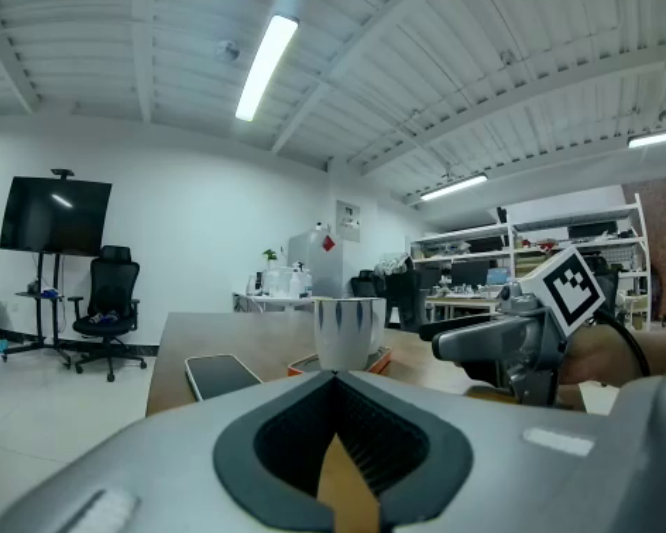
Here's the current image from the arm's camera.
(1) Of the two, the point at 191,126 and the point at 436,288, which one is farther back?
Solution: the point at 436,288
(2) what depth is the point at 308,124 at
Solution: 2.56 m
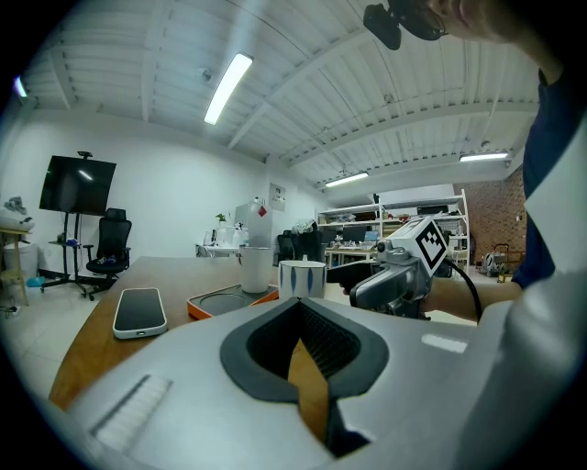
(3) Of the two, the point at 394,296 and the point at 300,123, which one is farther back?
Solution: the point at 300,123
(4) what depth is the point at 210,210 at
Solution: 2.30 m
